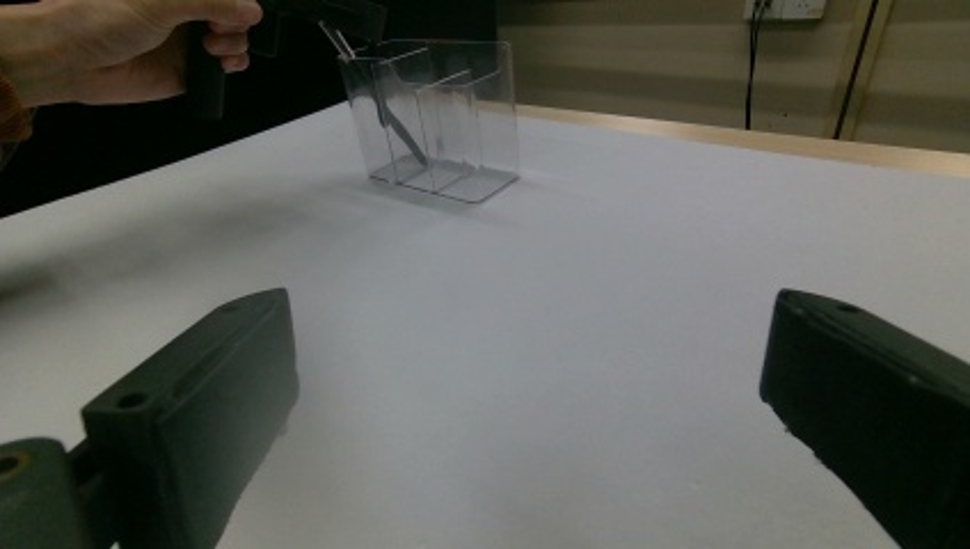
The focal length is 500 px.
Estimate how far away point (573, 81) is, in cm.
160.8
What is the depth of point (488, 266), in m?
0.292
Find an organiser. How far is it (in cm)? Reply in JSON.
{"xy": [470, 104], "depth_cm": 32.8}
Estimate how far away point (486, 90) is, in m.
0.335
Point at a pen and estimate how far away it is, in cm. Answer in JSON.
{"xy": [406, 140], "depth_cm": 37.2}
